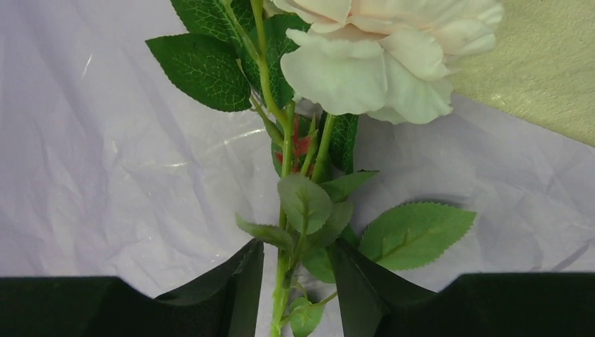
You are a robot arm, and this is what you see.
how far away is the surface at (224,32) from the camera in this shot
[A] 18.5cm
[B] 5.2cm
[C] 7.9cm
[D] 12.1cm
D
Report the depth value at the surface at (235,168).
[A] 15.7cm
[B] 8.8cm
A
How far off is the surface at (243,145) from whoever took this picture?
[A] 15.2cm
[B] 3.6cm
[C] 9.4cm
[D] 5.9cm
A
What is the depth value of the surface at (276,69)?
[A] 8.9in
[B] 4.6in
B
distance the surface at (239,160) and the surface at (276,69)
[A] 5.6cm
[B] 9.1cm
A
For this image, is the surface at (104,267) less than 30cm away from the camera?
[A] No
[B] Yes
B
